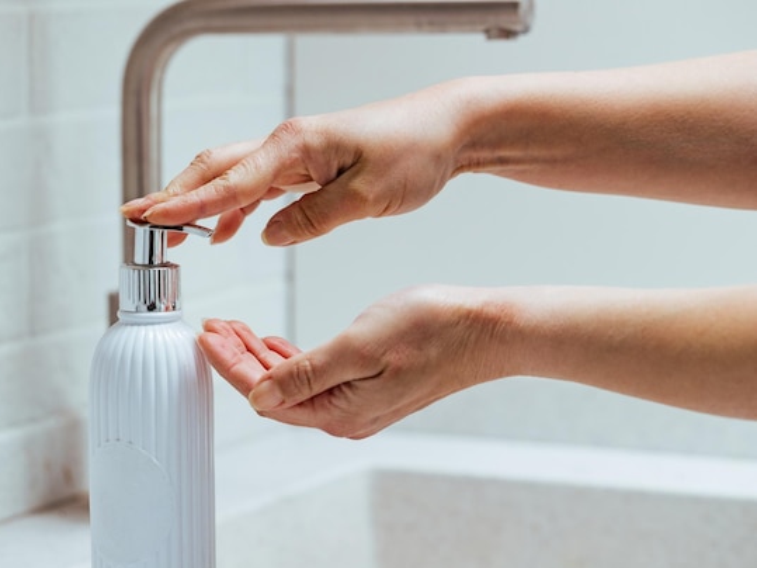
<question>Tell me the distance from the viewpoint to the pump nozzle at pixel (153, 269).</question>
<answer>1.12 m</answer>
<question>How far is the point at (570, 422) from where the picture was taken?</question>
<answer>1.64 m</answer>
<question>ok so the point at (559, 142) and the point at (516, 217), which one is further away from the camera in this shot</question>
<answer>The point at (516, 217)</answer>
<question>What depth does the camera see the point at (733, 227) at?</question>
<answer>1.57 m</answer>
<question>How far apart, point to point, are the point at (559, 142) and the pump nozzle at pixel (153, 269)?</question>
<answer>0.25 m</answer>
